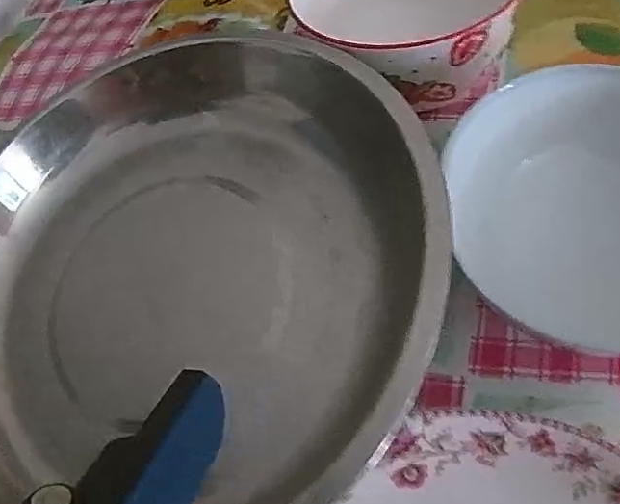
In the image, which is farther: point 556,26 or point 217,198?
point 556,26

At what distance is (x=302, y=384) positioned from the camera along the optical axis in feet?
0.656

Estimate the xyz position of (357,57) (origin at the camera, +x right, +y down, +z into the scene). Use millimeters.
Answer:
(18, -79, 233)

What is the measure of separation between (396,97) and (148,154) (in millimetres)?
127

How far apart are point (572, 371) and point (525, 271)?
0.045m

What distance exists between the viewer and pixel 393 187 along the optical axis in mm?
205

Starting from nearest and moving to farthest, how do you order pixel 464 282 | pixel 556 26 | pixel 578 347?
pixel 578 347, pixel 464 282, pixel 556 26

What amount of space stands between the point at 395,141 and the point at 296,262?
0.194 ft

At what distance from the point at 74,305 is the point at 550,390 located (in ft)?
0.652

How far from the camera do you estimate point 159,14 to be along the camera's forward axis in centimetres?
39.0

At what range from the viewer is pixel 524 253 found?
0.657 ft

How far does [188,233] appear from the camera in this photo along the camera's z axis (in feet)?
0.813

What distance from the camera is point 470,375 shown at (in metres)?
0.213

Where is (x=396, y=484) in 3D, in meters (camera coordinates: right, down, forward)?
(0.027, 0.081, 0.193)

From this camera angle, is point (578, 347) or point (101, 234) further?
point (101, 234)

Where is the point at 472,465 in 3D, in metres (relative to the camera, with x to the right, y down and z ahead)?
(0.052, 0.073, 0.186)

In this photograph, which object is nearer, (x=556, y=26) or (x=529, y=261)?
(x=529, y=261)

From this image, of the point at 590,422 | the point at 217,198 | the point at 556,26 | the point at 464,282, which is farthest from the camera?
the point at 556,26

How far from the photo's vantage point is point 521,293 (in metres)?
0.190

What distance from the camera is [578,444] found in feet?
0.542

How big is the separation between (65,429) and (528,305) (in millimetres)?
183

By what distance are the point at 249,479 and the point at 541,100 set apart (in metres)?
0.173

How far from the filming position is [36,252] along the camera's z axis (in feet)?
0.856
